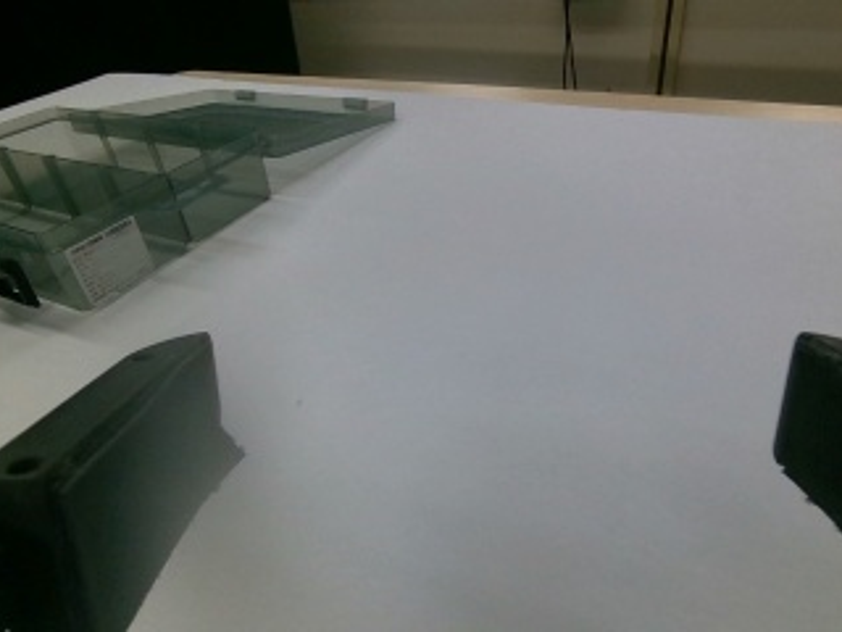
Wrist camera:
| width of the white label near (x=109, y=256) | 32 mm. |
